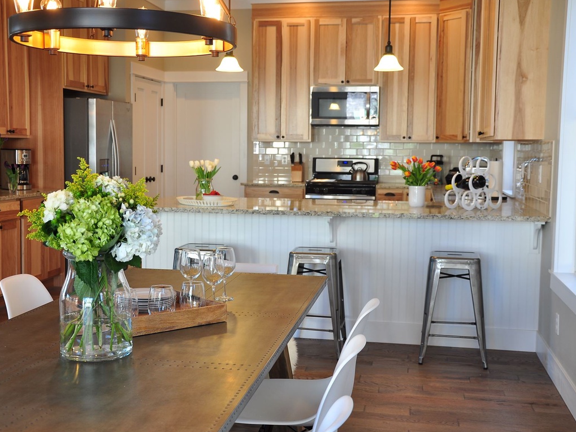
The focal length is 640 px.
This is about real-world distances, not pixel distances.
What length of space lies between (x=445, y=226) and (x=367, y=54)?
10.2 ft

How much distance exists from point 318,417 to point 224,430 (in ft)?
1.35

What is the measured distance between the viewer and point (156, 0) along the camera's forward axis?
23.7 feet

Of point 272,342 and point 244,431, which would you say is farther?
point 244,431

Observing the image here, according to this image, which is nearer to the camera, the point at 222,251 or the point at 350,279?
the point at 222,251

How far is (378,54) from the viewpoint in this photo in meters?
6.76

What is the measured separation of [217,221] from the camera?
14.8ft

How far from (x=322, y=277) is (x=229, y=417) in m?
1.57

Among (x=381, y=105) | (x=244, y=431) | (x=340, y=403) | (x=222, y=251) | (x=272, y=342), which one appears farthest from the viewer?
(x=381, y=105)

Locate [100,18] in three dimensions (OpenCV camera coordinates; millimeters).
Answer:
(-543, -573, 1841)

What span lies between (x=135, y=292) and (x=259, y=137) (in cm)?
489

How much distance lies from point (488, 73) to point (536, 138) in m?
0.76

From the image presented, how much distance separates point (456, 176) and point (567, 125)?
3.78 ft

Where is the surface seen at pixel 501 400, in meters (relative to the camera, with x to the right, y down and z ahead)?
(1.11, 0.96, 3.36)

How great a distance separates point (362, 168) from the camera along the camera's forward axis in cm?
721

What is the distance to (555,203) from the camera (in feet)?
12.3

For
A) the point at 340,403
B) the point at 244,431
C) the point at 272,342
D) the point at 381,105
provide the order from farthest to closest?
the point at 381,105, the point at 244,431, the point at 272,342, the point at 340,403

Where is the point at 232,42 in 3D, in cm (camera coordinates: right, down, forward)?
(-19, -60, 221)

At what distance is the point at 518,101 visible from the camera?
424 cm

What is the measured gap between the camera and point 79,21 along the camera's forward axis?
185cm

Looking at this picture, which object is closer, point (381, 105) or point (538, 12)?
point (538, 12)

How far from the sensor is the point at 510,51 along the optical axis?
4223 millimetres

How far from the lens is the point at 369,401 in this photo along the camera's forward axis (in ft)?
10.8
